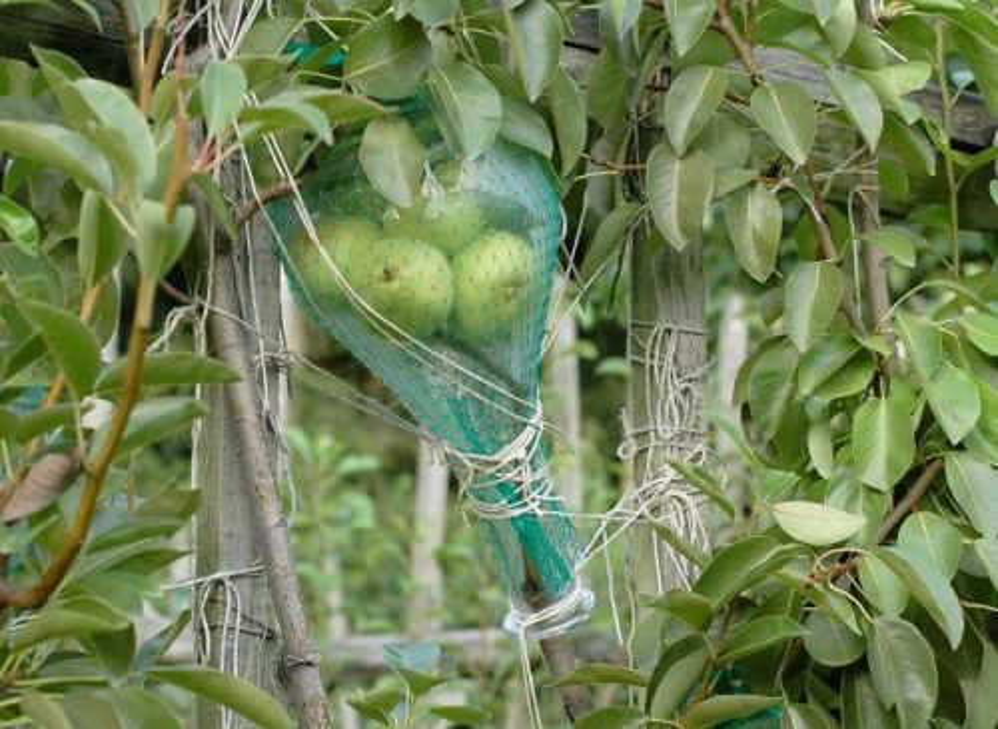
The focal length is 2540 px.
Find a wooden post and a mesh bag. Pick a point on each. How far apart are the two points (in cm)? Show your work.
Wooden post: pixel (232, 520), depth ≈ 172.8 cm
Mesh bag: pixel (454, 332), depth ≈ 161.9 cm
Offset across the image ≈ 19.8 cm
Depth offset = 172.8 − 161.9 = 10.9 cm
Straight-line distance = √(offset across the image² + depth offset²) = √(19.8² + 10.9²) = 22.6 cm
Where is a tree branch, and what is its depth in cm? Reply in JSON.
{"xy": [268, 506], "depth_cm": 168.6}
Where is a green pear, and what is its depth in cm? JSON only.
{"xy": [490, 286], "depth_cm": 160.2}
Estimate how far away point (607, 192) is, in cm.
187.4
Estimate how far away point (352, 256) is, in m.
1.61
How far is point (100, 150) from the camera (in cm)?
131.0
